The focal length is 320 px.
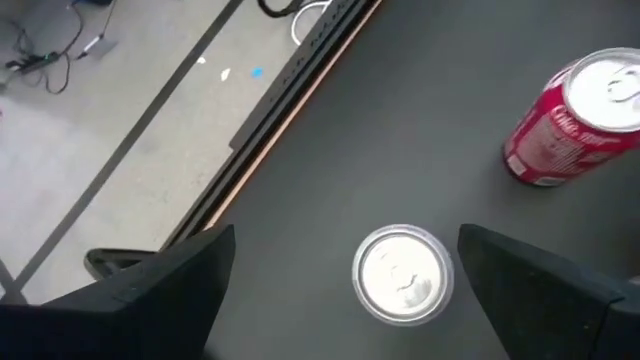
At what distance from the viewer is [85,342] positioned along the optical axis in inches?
1.95

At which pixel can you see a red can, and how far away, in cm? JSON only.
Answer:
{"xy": [575, 119], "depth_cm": 19.6}

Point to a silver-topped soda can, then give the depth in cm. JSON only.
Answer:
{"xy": [402, 272], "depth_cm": 19.8}

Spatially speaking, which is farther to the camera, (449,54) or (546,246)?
(449,54)

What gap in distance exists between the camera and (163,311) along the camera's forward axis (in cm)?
6.9

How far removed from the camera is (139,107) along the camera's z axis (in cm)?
153.0

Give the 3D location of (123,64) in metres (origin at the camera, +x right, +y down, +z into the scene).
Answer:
(-1.002, -0.596, 1.614)

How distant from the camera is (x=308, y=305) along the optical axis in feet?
1.102

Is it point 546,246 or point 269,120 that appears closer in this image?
point 546,246

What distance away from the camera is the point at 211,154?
137.4cm

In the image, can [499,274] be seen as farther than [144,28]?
No

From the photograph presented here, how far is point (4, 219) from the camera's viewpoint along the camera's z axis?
1651mm

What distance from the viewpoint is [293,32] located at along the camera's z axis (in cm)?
135.4

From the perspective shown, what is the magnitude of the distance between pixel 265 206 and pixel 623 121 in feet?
1.017

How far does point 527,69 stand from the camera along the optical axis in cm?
32.3

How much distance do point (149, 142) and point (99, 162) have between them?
0.968 ft

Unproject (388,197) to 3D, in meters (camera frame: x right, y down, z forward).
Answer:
(0.068, 0.015, 0.335)

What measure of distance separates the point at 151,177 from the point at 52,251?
0.628 metres

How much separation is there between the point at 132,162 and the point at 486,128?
1557mm
